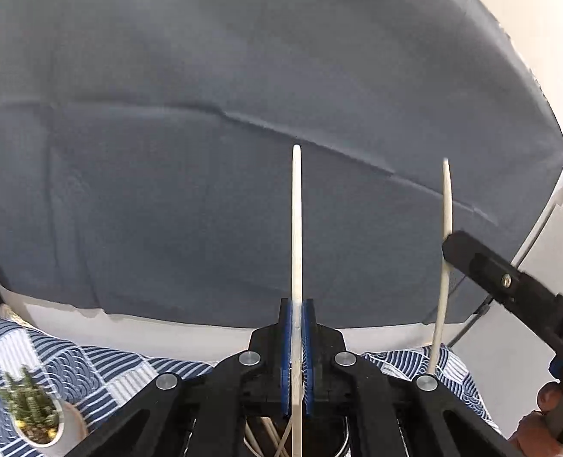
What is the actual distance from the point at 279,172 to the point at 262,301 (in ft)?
0.644

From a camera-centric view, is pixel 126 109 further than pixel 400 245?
No

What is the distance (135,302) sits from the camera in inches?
13.08

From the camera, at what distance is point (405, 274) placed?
0.419 metres

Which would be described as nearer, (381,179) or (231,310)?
(381,179)

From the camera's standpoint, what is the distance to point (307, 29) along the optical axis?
194 millimetres

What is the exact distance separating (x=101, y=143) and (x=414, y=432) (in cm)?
30.4

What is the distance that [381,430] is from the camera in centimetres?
4.4

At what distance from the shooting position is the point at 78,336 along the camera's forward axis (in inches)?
11.43

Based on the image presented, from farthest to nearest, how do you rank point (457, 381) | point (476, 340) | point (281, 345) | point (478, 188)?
point (476, 340)
point (457, 381)
point (478, 188)
point (281, 345)

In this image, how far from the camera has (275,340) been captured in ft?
0.290

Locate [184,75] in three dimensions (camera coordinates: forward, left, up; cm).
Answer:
(19.8, 8.9, 13.9)

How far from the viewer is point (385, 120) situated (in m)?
0.260

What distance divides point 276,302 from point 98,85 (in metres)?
0.363

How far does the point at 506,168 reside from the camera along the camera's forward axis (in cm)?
33.7

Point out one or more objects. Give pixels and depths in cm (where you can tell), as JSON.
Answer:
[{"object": "pale wooden chopstick", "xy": [296, 228]}, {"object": "dark utensil cup", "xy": [325, 450]}, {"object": "small potted succulent", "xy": [35, 413]}, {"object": "grey cloth backdrop", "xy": [209, 155], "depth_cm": 24.6}]

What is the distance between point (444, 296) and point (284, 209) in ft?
0.658

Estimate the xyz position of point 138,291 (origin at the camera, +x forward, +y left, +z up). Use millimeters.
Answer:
(322, 199, -85)
